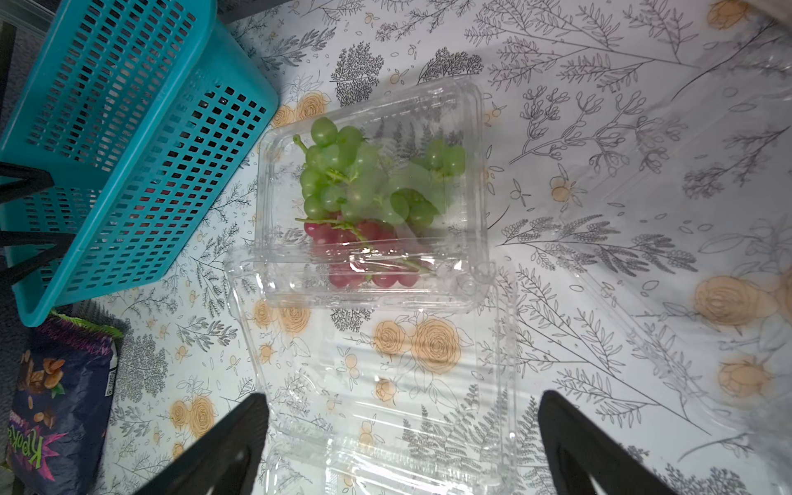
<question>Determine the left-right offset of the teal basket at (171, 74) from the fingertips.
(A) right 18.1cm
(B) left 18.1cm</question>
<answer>B</answer>
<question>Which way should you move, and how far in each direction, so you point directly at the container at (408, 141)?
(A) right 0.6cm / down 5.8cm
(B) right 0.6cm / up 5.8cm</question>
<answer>B</answer>
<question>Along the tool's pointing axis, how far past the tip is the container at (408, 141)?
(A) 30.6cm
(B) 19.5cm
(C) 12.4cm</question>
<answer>B</answer>
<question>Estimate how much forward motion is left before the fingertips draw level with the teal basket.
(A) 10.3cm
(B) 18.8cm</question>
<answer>B</answer>
